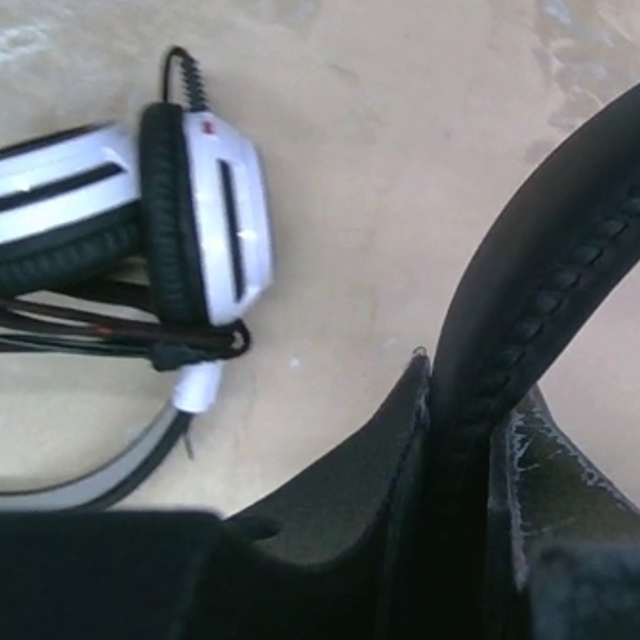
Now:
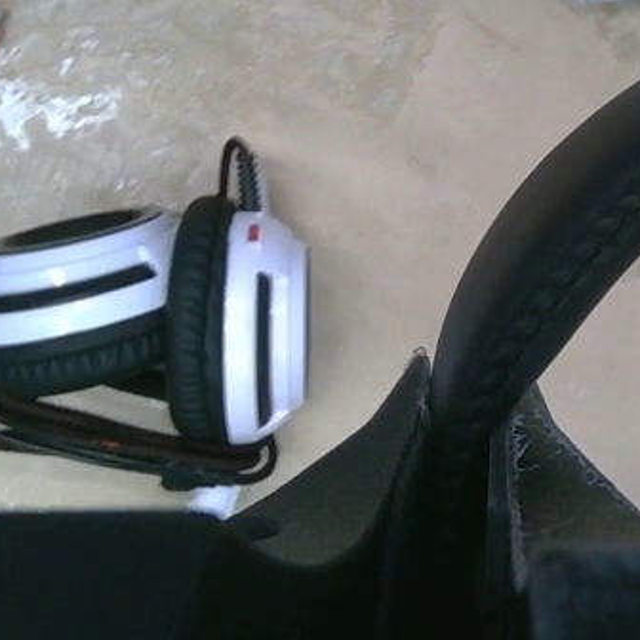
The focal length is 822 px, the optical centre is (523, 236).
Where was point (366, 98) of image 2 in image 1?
[283, 12]
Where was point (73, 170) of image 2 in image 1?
[12, 100]
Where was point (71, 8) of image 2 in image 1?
out of view
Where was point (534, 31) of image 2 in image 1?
out of view
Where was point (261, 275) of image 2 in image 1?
[222, 162]
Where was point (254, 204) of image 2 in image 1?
[200, 105]
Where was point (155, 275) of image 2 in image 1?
[123, 170]
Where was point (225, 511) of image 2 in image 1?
[212, 389]
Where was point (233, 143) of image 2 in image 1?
[172, 51]
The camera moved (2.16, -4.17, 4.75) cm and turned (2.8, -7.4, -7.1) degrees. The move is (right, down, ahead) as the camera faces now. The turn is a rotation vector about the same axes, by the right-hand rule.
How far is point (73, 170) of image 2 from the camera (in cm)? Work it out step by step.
Same point in image 1: (12, 100)
Lens distortion: small
Without the rotation = (12, 100) rotated by (-2.8, 7.4, 7.1) degrees = (168, 97)
Parallax in x = 168 - 73 = 95 px
Pixels from centre = 168 - 523 = -355 px
Depth = (focal length * move right - pixels from centre * move ahead) / parallax = (822 * 2.16 - (-355) * 4.75) / 95 = (1775.52 - (-1686.25)) / 95 = 3461.77 / 95 = 36.4 cm
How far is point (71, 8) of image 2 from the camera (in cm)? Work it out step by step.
Same point in image 1: out of view, so can't triangulate
Depth: about 36.9 cm
